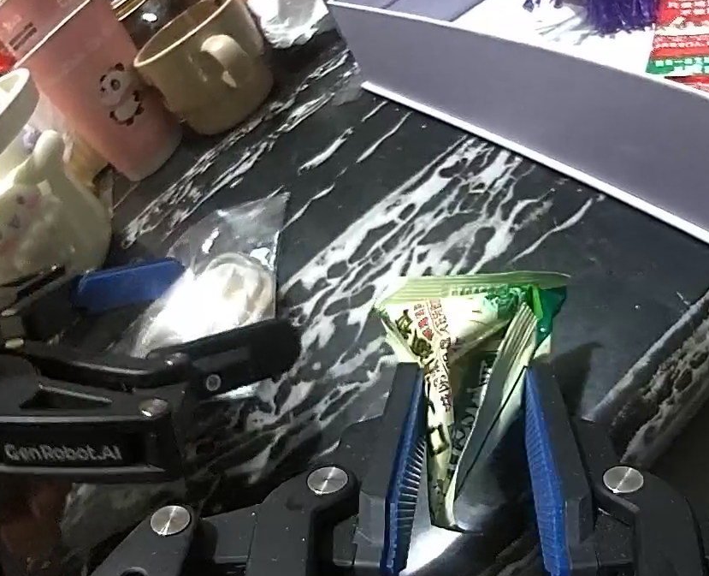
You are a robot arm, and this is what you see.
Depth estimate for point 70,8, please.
It's roughly 27.2 centimetres from the lens.
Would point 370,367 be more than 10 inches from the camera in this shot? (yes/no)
No
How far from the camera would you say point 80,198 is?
Estimated at 29.3 centimetres.
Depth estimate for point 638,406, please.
13.2 centimetres or so.
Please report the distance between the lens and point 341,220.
Roughly 23.5 centimetres from the viewpoint.
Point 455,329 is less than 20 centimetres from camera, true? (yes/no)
Yes
